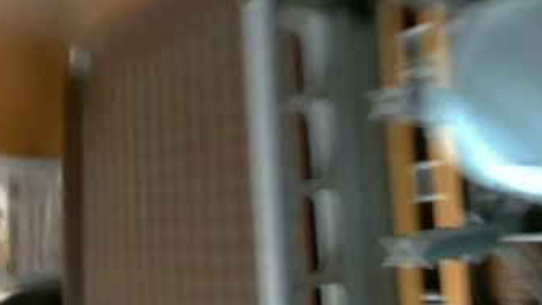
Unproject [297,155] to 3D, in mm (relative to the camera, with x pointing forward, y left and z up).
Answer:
(216, -11, -1)

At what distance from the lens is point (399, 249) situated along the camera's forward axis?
180mm

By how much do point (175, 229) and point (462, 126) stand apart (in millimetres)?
300

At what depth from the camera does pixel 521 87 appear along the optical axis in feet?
0.425

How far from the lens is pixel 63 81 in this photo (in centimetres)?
54.7

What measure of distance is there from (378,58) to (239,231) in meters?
0.158

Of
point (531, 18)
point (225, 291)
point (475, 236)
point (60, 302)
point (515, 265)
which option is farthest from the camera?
point (60, 302)

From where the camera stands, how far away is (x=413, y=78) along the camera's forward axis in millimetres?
257

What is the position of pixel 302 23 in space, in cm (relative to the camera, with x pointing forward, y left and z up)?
(22.7, -1.4, 5.6)

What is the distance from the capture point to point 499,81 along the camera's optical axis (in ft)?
0.438

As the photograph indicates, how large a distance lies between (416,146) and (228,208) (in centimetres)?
15.7

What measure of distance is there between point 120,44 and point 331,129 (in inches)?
11.86

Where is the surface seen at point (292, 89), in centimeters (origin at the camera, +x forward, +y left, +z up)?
(21.8, -0.9, 2.6)

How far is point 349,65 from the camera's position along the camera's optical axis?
24.3 centimetres

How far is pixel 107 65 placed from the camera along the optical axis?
48.3cm

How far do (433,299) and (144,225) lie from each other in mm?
264

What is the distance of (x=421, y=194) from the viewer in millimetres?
249

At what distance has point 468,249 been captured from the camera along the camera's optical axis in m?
0.202

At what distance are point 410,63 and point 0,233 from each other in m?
0.389

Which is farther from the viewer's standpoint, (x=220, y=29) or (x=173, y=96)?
(x=173, y=96)

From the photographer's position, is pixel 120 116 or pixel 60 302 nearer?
pixel 120 116

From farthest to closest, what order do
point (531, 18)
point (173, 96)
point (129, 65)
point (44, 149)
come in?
point (44, 149), point (129, 65), point (173, 96), point (531, 18)
